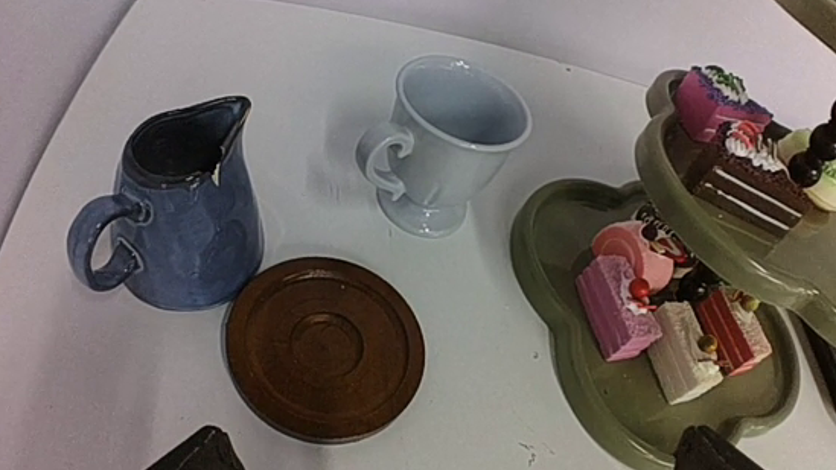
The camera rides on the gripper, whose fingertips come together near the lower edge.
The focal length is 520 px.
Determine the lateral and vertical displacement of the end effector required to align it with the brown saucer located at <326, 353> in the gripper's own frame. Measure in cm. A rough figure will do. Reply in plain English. In the gripper's own frame, pointing the fingers straight at the brown saucer located at <326, 353> calls for a shift of 7 centimetres to the left and 10 centimetres down.
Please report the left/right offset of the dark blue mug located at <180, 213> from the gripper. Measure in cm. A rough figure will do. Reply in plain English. Centering the tool tip on the dark blue mug located at <180, 213> calls for a sideways translation of 13 centimetres to the left.
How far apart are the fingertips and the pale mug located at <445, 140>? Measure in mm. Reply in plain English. Right now, the pale mug located at <445, 140> is 206 millimetres from the gripper tips.
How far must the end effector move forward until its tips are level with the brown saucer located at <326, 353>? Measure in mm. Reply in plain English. Along the gripper's pointing direction, the brown saucer located at <326, 353> lies ahead of the fingertips by 141 millimetres.
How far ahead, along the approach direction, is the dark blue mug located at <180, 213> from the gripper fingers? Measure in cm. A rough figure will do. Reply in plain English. In the pointing direction, the distance still to close between the jaws and the dark blue mug located at <180, 213> is 13 centimetres.
